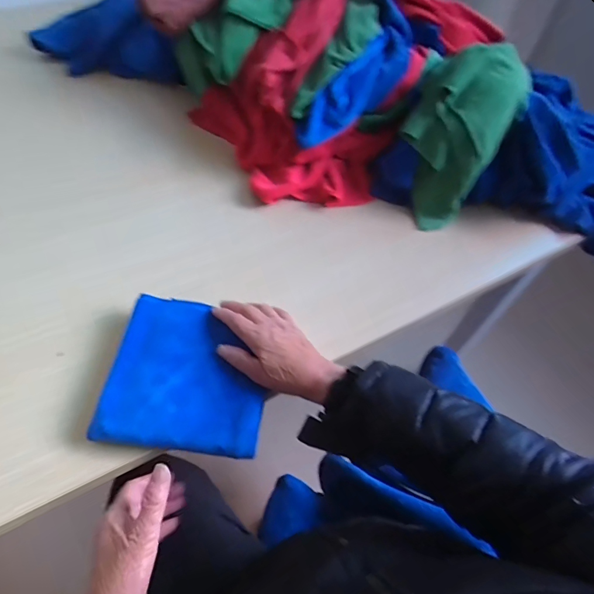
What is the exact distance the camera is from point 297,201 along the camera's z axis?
25.95 inches

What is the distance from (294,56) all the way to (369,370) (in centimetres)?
50.9

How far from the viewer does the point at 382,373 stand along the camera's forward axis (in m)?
0.366

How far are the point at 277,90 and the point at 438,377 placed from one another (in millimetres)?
540

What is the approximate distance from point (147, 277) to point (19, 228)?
21.3 cm

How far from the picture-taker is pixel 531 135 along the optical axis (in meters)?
0.594

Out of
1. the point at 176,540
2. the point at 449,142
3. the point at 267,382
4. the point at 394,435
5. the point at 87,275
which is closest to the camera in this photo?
the point at 394,435

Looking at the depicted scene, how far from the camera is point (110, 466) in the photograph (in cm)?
38.5

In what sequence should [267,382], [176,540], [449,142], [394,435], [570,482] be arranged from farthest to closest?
[449,142]
[176,540]
[267,382]
[394,435]
[570,482]

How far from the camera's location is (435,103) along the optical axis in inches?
23.39

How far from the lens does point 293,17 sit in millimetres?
642

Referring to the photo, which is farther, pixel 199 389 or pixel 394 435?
pixel 199 389

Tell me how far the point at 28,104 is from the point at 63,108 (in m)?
0.069

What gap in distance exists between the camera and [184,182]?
68.2cm

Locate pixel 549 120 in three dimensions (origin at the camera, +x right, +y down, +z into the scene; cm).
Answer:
(38.6, -26.9, 59.3)

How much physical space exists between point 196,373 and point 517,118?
1.976ft

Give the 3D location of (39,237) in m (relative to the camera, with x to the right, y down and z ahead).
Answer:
(-0.429, -0.100, 0.648)

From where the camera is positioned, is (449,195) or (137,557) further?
(449,195)

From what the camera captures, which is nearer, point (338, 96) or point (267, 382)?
point (267, 382)

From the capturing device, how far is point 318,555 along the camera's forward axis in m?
0.349

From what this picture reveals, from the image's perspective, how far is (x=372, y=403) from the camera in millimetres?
358

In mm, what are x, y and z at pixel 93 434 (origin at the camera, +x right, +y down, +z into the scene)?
(-202, 137, 386)

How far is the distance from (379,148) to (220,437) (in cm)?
51.3
